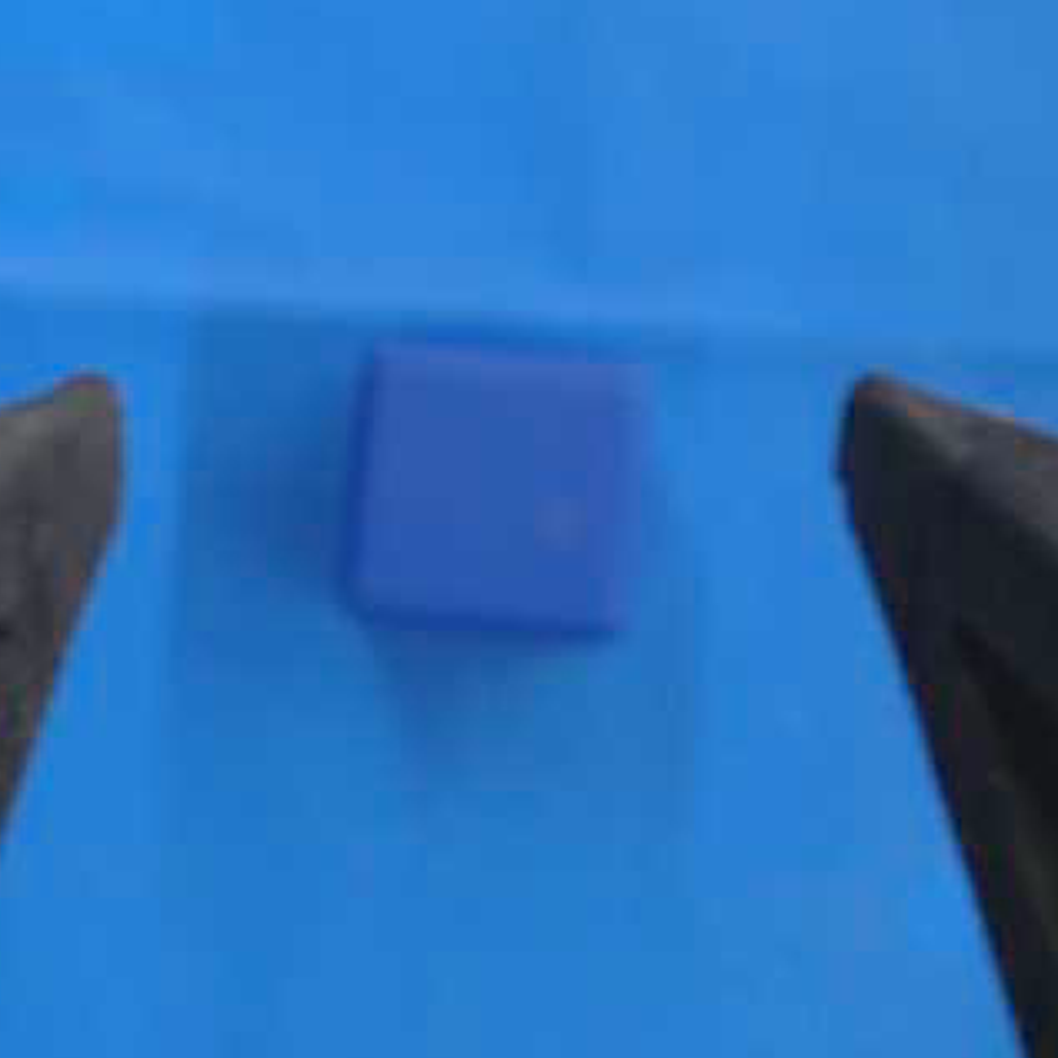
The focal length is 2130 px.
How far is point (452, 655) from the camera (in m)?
0.325
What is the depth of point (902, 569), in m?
0.150
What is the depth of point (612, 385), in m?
0.292
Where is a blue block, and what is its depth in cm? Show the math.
Pixel: (488, 488)
Endpoints: (346, 479), (646, 496)
Apparent size = sqrt((646 - 346)^2 + (496 - 479)^2) = 300 px
Real size: about 4.1 cm
Depth = focal length * real size / apparent size = 2130 * 4.1 / 300 = 29.1 cm
